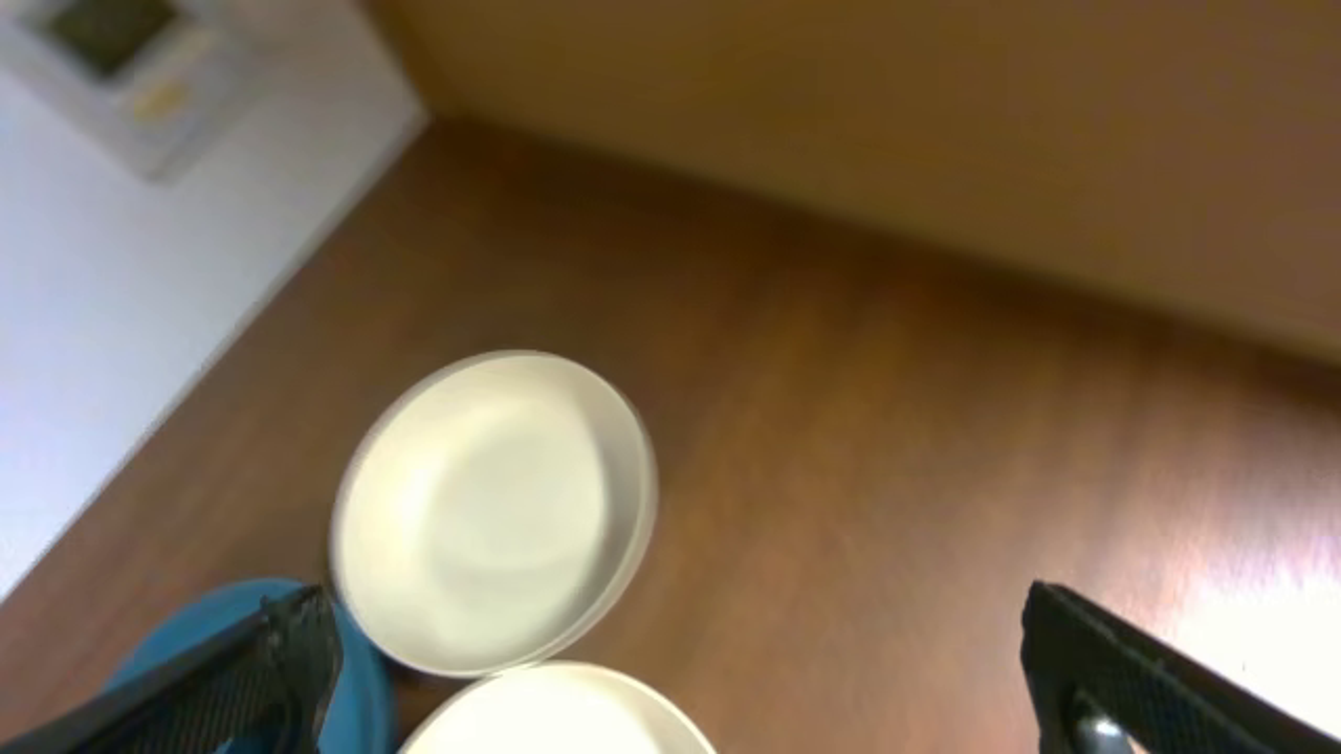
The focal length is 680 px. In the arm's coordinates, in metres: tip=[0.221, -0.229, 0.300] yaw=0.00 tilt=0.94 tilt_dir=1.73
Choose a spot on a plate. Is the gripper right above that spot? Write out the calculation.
Plate: at (495, 505)
Going straight down, the gripper lands at: (789, 710)
Gap right in the image ≈ -0.184 m
Gap up in the image ≈ 0.123 m
Image right, in the arm's axes = (cos(yaw), sin(yaw)) = (cos(0.00), sin(0.00)) = (1.000, 0.000)
Image up, in the arm's axes = (-sin(yaw), cos(yaw)) = (0.000, 1.000)
Move = gap right × image right + gap up × image up = -0.184 × (1.000, 0.000) + 0.123 × (0.000, 1.000) = (-0.184, 0.123) m
New position = tip + move = (0.221, -0.229) + (-0.184, 0.123) = (0.037, -0.106) m
Length of the move = √((-0.184)² + 0.123²) = 0.221 m
Lined up (within 0.02 m)? 0.221 ≥ 0.02, so no
